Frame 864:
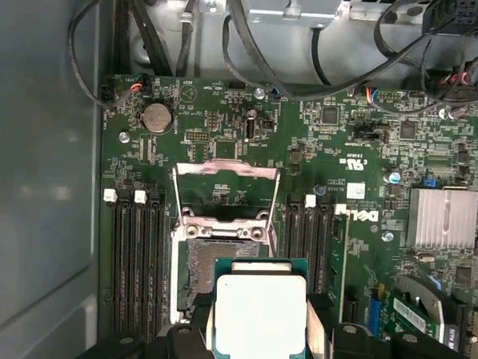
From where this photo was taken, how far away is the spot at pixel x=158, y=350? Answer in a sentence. The camera sees the spot at pixel x=158, y=350 at a depth of 10.1 centimetres.
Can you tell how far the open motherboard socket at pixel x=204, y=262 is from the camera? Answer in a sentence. The open motherboard socket at pixel x=204, y=262 lies at roughly 23.0 centimetres from the camera.
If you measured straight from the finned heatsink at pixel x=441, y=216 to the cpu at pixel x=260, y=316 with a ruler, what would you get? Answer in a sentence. Measured in 3D, the distance from the finned heatsink at pixel x=441, y=216 to the cpu at pixel x=260, y=316 is 16.2 centimetres.
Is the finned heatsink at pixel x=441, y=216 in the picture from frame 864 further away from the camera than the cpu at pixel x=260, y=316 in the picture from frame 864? yes
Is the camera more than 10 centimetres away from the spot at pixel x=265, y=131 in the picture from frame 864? yes
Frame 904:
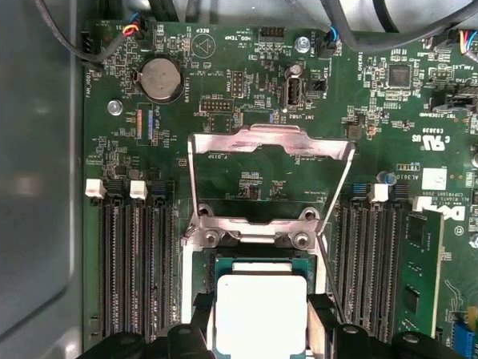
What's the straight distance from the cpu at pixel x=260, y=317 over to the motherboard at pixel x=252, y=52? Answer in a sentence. The cpu at pixel x=260, y=317 and the motherboard at pixel x=252, y=52 sit about 13.0 centimetres from each other.
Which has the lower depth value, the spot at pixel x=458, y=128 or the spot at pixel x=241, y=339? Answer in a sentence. For the spot at pixel x=458, y=128 versus the spot at pixel x=241, y=339, closer to the camera is the spot at pixel x=241, y=339.
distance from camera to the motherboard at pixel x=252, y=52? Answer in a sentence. In camera coordinates, the motherboard at pixel x=252, y=52 has a depth of 16.4 centimetres.
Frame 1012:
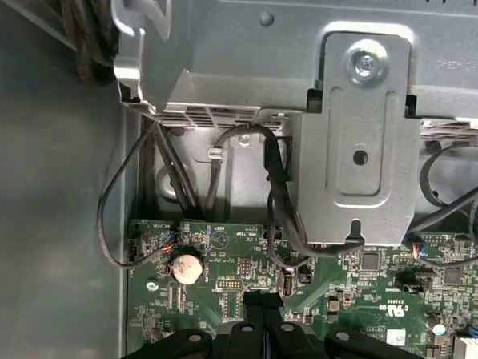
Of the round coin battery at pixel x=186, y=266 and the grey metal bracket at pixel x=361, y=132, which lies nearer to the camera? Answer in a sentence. Of the round coin battery at pixel x=186, y=266 and the grey metal bracket at pixel x=361, y=132, the shallower in depth is the grey metal bracket.
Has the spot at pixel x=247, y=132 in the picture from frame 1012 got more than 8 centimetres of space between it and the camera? yes
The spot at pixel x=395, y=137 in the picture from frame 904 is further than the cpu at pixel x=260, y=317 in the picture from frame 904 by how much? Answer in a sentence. The depth gap between the cpu at pixel x=260, y=317 in the picture from frame 904 and the farther spot at pixel x=395, y=137 in the picture from frame 904 is 2.3 centimetres.
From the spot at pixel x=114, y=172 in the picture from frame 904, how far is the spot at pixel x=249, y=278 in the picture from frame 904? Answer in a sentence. Measured point to point, the spot at pixel x=114, y=172 in the picture from frame 904 and the spot at pixel x=249, y=278 in the picture from frame 904 are 8.8 centimetres apart.
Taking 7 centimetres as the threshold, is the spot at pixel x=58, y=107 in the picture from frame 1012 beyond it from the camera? yes
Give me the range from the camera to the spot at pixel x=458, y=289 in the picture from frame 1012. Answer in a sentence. Looking through the camera, the spot at pixel x=458, y=289 in the picture from frame 1012 is about 21.5 centimetres away.
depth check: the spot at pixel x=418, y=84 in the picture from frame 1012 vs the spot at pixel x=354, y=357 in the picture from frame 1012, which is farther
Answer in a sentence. For the spot at pixel x=418, y=84 in the picture from frame 1012 versus the spot at pixel x=354, y=357 in the picture from frame 1012, the deeper object is the spot at pixel x=418, y=84 in the picture from frame 1012.
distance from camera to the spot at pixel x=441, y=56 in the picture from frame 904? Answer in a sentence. The estimated depth of the spot at pixel x=441, y=56 in the picture from frame 904 from the camera is 16.5 centimetres.
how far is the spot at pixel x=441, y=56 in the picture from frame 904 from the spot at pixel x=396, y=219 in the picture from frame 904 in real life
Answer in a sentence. The 3D distance between the spot at pixel x=396, y=219 in the picture from frame 904 and the spot at pixel x=441, y=56 in the picture from frame 904 comes to 8.9 centimetres.
